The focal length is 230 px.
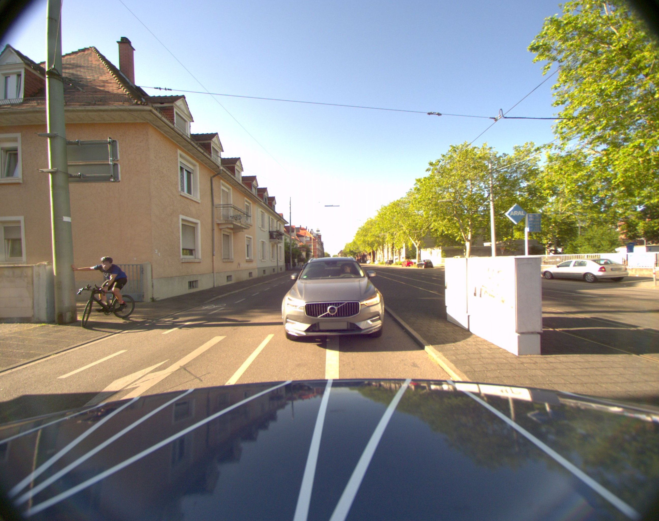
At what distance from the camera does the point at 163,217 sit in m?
10.0

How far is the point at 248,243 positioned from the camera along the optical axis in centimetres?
2051

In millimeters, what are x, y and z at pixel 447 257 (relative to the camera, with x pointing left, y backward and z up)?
(-22054, -43578, 1031)

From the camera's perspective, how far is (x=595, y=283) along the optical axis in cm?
1364

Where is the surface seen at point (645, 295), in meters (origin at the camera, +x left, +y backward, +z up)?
(-12.40, -9.12, -1.29)

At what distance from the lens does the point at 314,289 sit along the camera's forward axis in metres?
4.85

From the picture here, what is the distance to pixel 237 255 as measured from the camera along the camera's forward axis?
1762 centimetres

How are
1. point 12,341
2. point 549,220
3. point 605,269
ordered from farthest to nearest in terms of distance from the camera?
point 549,220, point 605,269, point 12,341

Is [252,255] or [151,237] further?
[252,255]

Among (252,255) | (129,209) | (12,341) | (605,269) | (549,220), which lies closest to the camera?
(12,341)

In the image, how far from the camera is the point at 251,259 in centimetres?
2095

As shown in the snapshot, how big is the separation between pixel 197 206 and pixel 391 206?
135 feet

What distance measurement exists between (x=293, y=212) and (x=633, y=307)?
3567 cm

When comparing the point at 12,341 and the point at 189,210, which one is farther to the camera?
the point at 189,210

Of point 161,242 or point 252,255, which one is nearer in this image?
point 161,242

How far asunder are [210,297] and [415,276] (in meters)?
15.8

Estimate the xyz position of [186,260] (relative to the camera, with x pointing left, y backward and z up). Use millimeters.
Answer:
(7408, -11919, 118)

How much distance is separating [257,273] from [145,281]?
1321cm

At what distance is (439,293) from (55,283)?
12.3 m

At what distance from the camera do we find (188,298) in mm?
10896

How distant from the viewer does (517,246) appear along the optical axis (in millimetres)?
41206

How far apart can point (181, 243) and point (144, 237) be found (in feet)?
7.18

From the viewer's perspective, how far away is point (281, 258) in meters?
33.0
